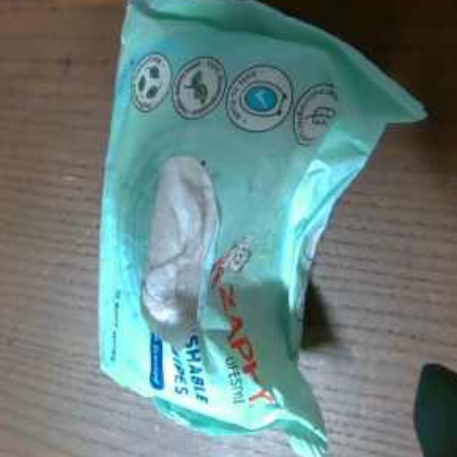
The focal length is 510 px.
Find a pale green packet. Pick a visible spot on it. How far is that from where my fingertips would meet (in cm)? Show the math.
Where the fingertips would meet: at (167, 424), depth ≈ 9.5 cm
Pale green packet: at (248, 95), depth ≈ 10.9 cm
Ahead = object depth − fingertip depth = 10.9 − 9.5 = 1.4 cm
Right of the fingertips ≈ 1.7 cm
Down from the fingertips ≈ -6.5 cm
Total distance = √(ahead² + right² + down²) = √(1.4² + 1.7² + (-6.5)²) = 6.9 cm
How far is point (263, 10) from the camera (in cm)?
11.1
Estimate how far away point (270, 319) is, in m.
0.140
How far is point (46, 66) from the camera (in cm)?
15.6
